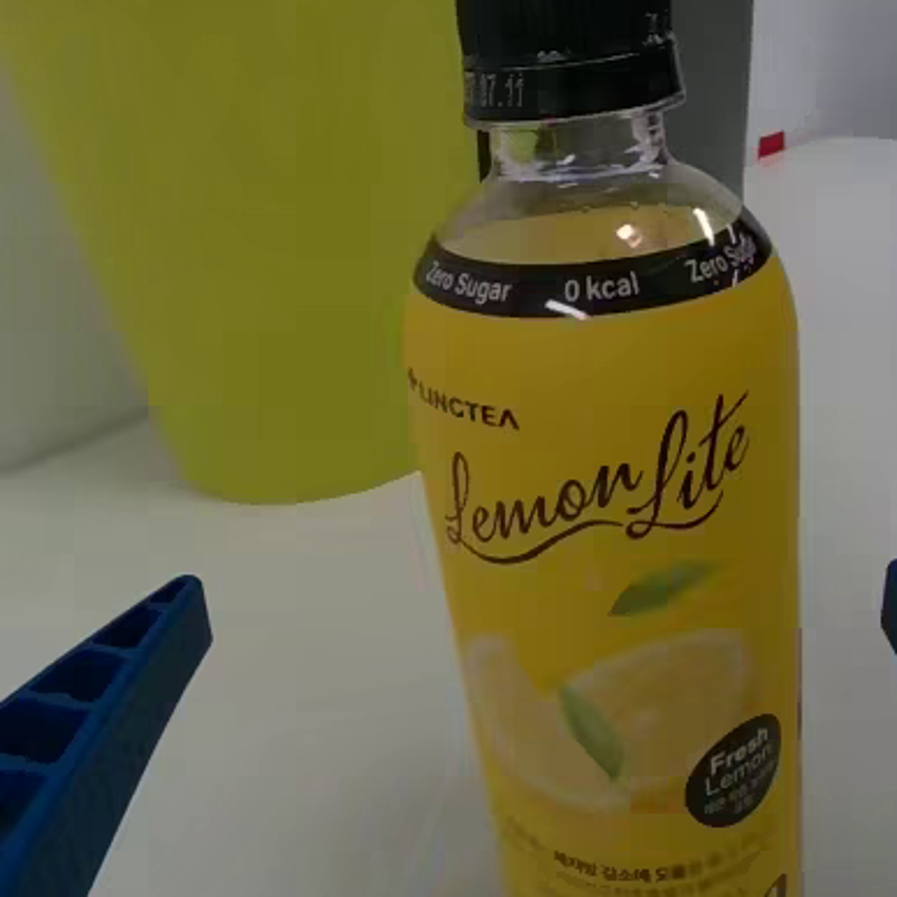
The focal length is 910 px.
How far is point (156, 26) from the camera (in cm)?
29.8
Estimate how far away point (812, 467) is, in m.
0.374
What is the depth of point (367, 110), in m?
0.337
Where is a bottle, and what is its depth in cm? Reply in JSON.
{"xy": [603, 520], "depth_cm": 12.6}
